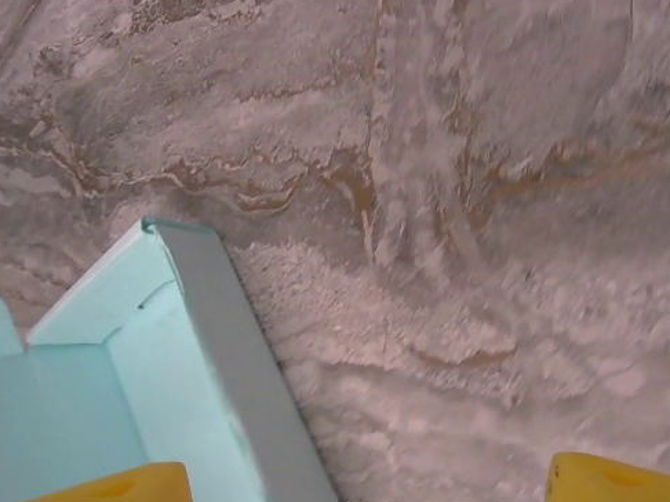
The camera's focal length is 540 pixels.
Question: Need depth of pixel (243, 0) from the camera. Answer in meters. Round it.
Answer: about 0.26 meters

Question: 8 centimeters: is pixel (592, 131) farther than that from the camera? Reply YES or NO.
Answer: YES

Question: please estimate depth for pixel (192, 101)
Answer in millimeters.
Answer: about 277 millimeters

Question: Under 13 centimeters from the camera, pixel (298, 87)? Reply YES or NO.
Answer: NO

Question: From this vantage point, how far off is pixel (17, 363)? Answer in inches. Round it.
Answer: about 10 inches

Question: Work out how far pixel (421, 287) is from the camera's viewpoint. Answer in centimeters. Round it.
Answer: about 20 centimeters

